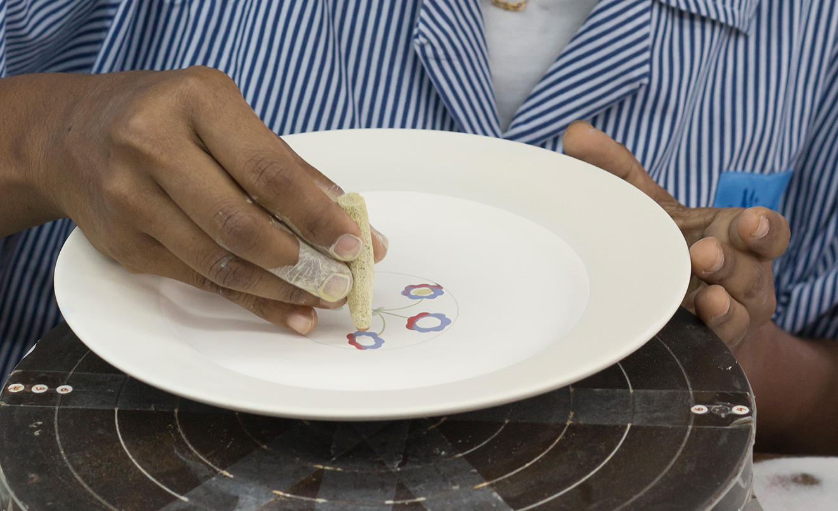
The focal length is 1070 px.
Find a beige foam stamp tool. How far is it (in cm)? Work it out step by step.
Position in the image: (359, 264)
Edge pixels: (354, 192), (364, 329)
Span in the image = √((364 − 354)² + (329 − 192)²) = 137 px
Real span ≈ 5.3 cm
Distance = focal length × real span / span in the image = 1070 × 5.3 / 137 = 41.4 cm
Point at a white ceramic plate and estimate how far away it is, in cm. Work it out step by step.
Position in the image: (442, 291)
Edge pixels: (85, 341), (684, 245)
Span in the image = √((684 − 85)² + (341 − 245)²) = 607 px
Real span ≈ 24.3 cm
Distance = focal length × real span / span in the image = 1070 × 24.3 / 607 = 42.8 cm
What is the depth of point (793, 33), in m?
0.633
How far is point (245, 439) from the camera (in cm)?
38.2
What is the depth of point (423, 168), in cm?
52.2
